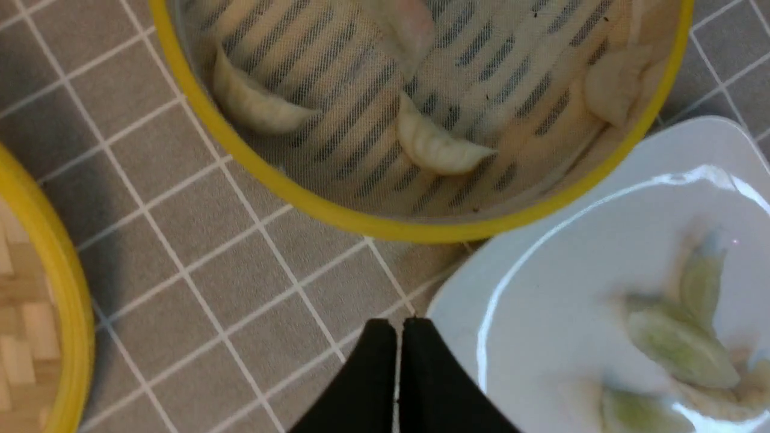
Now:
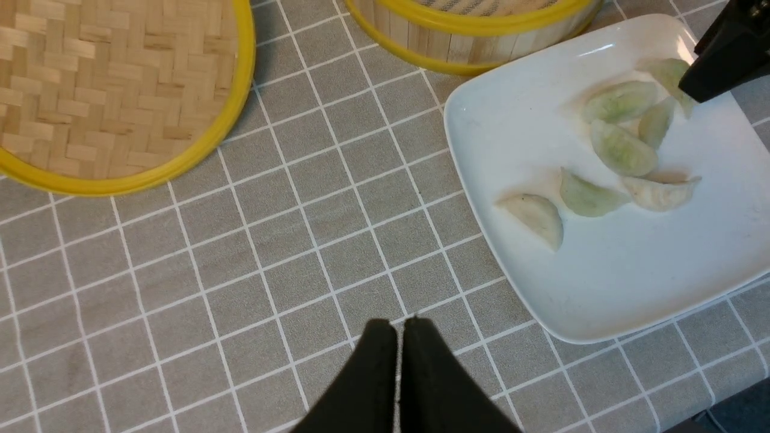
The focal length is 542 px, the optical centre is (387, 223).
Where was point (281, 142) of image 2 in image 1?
[172, 413]
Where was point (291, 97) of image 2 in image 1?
[169, 327]
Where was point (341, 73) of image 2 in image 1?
[243, 267]
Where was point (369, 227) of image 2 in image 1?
out of view
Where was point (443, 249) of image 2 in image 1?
out of view
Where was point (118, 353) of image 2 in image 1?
out of view
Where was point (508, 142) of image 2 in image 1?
[517, 350]
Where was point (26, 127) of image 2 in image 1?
out of view
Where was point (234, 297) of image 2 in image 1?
out of view
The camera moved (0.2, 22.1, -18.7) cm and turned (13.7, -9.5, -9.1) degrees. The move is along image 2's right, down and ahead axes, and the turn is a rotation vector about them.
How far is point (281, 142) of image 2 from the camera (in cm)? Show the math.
In image 1: (172, 413)
Lens distortion: small
Without the rotation = (172, 413) rotated by (-13.7, 9.5, 9.1) degrees = (214, 525)
Parallax in y = 525 - 142 = 383 px
Pixels from centre = 525 - 223 = 302 px
Depth = (focal length * move down - pixels from centre * move ahead) / parallax = (542 * 22.1 - 302 * (-18.7)) / 383 = (11978.2 - (-5647.4)) / 383 = 17625.6 / 383 = 46.0 cm
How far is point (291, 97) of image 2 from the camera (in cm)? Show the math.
In image 1: (169, 327)
Lens distortion: small
Without the rotation = (169, 327) rotated by (-13.7, 9.5, 9.1) degrees = (233, 430)
Parallax in y = 430 - 97 = 333 px
Pixels from centre = 430 - 223 = 207 px
Depth = (focal length * move down - pixels from centre * move ahead) / parallax = (542 * 22.1 - 207 * (-18.7)) / 333 = (11978.2 - (-3870.9)) / 333 = 15849.1 / 333 = 47.6 cm
